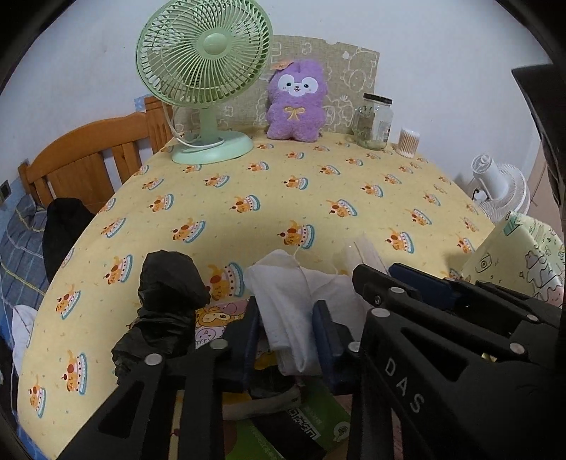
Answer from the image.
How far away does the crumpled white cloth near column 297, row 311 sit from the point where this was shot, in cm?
9.8
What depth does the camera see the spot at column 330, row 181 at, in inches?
12.5
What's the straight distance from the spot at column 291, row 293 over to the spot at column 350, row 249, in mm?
65
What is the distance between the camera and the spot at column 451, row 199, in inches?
12.8
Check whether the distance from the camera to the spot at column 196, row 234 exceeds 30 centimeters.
no
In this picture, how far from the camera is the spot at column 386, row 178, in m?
0.352
